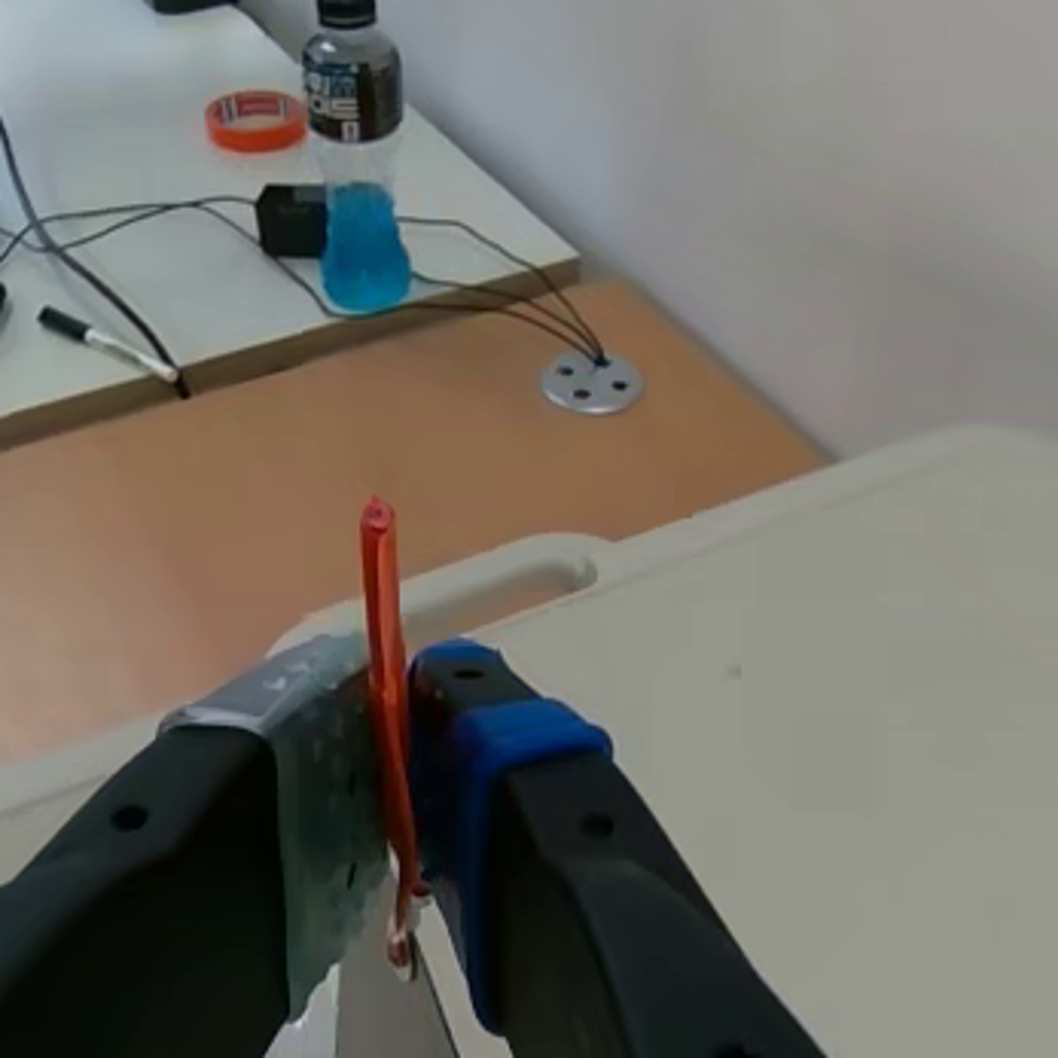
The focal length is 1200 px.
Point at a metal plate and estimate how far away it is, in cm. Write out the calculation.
Pixel: (589, 388)
Endpoints: (541, 377), (640, 390)
Apparent span = √((640 - 541)² + (390 - 377)²) = 100 px
Real span ≈ 7.3 cm
Depth = focal length × real span / apparent span = 1200 × 7.3 / 100 = 87.6 cm
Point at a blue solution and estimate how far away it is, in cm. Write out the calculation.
Pixel: (364, 260)
Endpoints: (365, 184), (365, 312)
Apparent span = 312 - 184 = 128 px
Real span ≈ 9.2 cm
Depth = focal length × real span / apparent span = 1200 × 9.2 / 128 = 86.2 cm
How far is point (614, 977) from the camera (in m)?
0.07
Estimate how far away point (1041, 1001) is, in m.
0.32
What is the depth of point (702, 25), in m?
0.78
